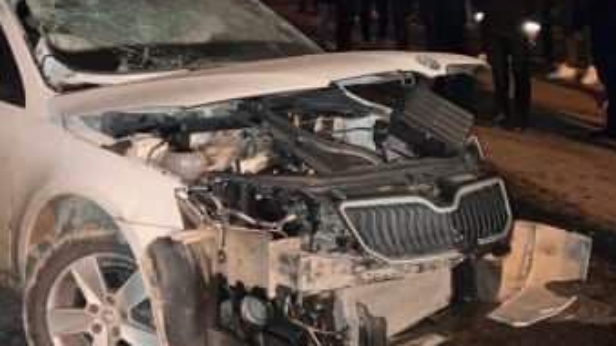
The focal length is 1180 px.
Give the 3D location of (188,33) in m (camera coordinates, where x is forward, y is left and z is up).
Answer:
(5.50, 0.56, 0.65)

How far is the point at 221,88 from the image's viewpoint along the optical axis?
4.36m

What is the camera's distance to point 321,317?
3.98m

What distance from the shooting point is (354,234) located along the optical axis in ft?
12.9

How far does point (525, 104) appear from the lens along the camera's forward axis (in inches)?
371

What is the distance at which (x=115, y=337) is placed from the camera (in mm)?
4351

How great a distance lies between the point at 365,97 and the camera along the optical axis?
16.5 ft

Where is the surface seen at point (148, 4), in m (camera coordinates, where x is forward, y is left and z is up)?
(5.62, 0.76, 0.81)

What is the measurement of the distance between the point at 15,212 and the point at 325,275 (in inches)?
56.4

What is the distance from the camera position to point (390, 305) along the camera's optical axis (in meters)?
4.13

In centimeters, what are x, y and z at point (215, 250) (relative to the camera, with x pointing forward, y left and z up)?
(404, 31, -26)

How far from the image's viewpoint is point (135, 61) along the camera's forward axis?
5062mm

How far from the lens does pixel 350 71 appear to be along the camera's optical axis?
4682 mm

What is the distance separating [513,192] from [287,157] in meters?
3.37

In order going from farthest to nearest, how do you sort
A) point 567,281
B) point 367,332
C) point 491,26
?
1. point 491,26
2. point 567,281
3. point 367,332

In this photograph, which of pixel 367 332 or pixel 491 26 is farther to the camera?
pixel 491 26

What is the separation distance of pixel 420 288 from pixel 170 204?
931mm

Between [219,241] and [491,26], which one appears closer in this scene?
[219,241]

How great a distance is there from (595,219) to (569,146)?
210cm

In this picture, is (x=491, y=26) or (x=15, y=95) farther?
(x=491, y=26)

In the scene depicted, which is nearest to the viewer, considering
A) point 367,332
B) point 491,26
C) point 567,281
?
point 367,332

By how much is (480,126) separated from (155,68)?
506cm

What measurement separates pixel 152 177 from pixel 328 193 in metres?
0.64
